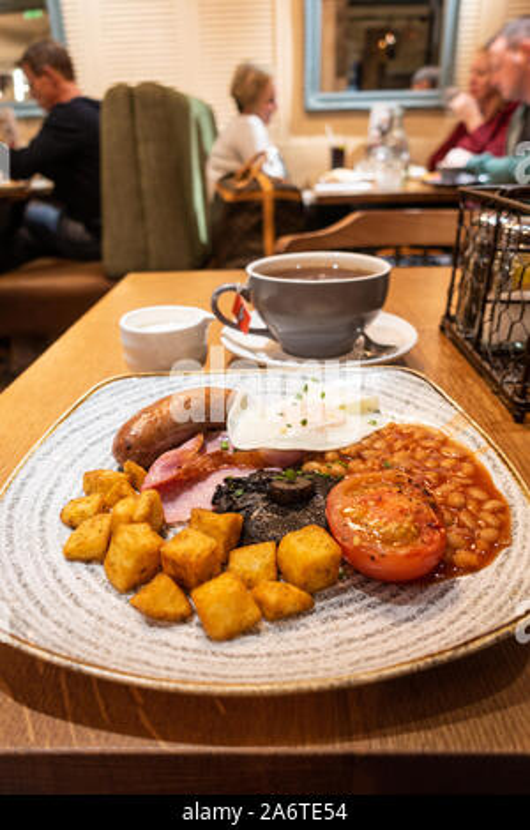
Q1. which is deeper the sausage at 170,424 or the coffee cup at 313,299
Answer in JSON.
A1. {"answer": "coffee cup"}

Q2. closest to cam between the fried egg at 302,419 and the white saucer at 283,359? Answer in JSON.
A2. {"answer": "fried egg"}

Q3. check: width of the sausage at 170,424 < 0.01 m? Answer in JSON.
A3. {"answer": false}

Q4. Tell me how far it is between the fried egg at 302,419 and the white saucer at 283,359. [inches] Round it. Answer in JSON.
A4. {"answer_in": 4}

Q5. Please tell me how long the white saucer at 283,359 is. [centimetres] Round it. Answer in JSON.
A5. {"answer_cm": 16}

